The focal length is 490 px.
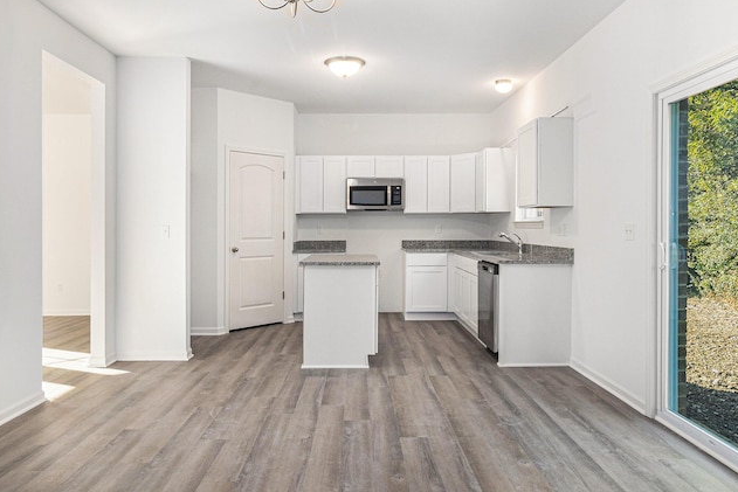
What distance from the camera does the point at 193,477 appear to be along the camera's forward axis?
7.41 feet

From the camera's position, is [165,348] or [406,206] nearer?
[165,348]

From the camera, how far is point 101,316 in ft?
13.8

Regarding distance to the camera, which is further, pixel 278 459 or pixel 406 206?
pixel 406 206

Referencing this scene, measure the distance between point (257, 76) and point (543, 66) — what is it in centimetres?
283

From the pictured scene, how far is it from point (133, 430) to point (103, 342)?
5.42ft

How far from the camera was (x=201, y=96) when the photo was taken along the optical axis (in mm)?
5431

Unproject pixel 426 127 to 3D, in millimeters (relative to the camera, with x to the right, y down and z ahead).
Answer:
(791, -1630, 6798)

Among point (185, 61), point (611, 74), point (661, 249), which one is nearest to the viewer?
point (661, 249)

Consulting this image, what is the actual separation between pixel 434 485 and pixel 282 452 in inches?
31.8

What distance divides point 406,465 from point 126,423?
1.70 metres

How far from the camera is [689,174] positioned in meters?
2.78

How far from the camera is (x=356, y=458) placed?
2457 mm

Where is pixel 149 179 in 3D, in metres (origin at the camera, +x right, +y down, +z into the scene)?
(-1.94, -0.59, 4.35)

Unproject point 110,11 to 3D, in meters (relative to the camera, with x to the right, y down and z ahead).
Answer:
(-1.83, -1.66, 3.48)

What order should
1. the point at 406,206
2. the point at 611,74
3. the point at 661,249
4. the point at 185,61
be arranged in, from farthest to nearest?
the point at 406,206
the point at 185,61
the point at 611,74
the point at 661,249

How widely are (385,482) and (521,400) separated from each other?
1458 mm

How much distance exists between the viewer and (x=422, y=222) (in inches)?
268

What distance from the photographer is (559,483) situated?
220 centimetres

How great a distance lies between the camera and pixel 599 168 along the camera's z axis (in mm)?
3732

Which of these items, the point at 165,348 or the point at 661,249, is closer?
the point at 661,249

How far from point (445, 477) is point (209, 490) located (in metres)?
1.05

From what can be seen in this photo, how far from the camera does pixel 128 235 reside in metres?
4.36
